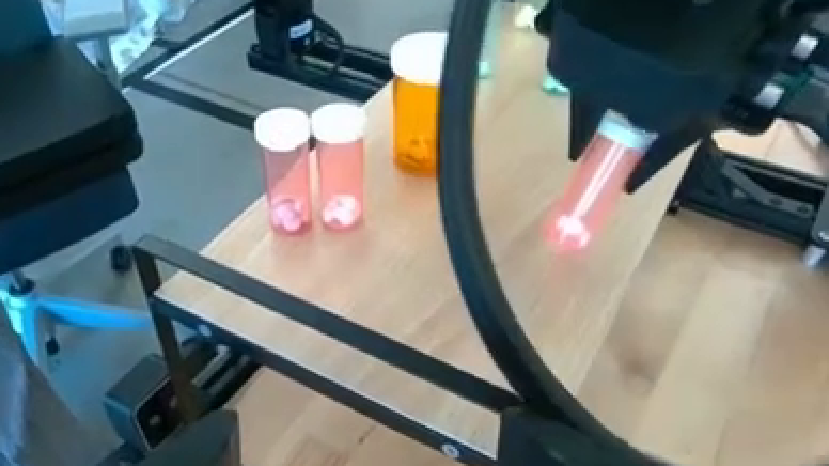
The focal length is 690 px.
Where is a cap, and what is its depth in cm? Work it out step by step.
Position in the image: (285, 122)
Edges: (255, 129), (308, 129)
Apparent size = 308 - 255 = 53 px
Real size ≈ 2.5 cm
Distance = focal length * real size / apparent size = 690 * 2.5 / 53 = 32.5 cm
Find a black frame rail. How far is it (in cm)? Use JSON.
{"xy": [152, 251], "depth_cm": 31.3}
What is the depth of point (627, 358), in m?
0.484
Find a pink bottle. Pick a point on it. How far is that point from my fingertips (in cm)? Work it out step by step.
Where the fingertips would meet: pixel (384, 443), depth ≈ 10.9 cm
Pink bottle: pixel (336, 120), depth ≈ 32.7 cm
Ahead = object depth - fingertip depth = 32.7 - 10.9 = 21.8 cm
Right of the fingertips ≈ -0.2 cm
Down from the fingertips ≈ -11.6 cm
Straight-line distance = sqrt(ahead^2 + right^2 + down^2) = sqrt(21.8^2 + (-0.2)^2 + (-11.6)^2) = 24.7 cm
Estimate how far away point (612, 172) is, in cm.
30.5
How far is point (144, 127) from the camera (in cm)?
213.2
